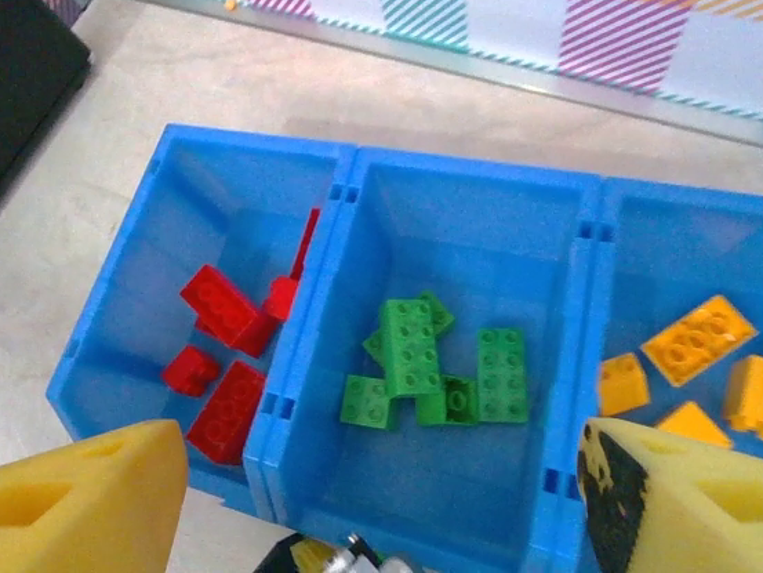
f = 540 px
Sliding the green lego located at 502,345 over to the blue bin located at 222,199 would move it in the image in this vertical direction: up.
The red lego located at 220,431 is the target; the vertical direction the green lego located at 502,345 needs to travel in the image is down.
The answer for where the green brick located at 407,325 is vertically in the image relative to the red lego located at 220,431 is up.
